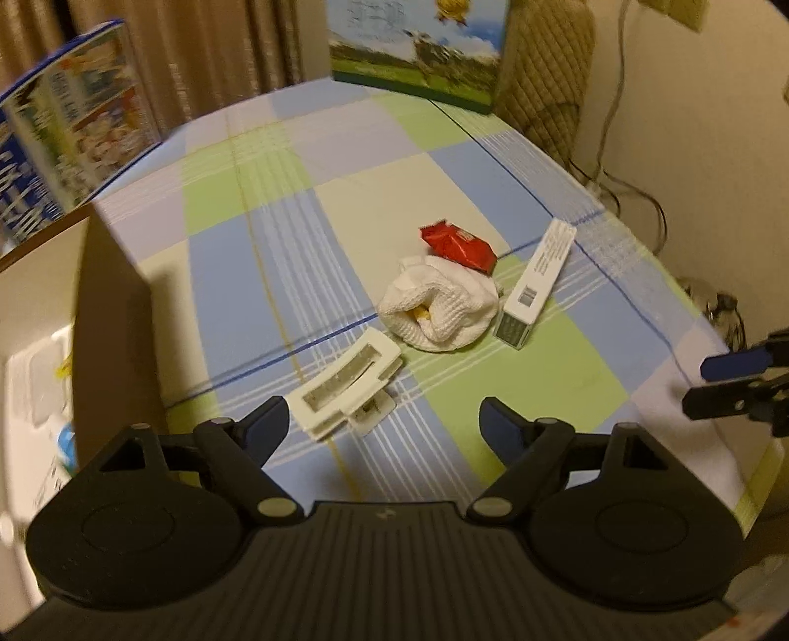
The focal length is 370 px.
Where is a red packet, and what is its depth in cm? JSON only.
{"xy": [458, 243], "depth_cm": 29.7}
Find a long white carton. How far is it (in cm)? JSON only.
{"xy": [540, 281], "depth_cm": 26.6}
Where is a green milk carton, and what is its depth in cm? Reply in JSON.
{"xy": [419, 44], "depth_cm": 41.0}
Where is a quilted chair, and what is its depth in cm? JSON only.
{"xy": [548, 74], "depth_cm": 62.8}
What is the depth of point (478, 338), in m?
0.282
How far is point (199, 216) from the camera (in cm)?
35.3
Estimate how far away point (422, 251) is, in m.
0.327
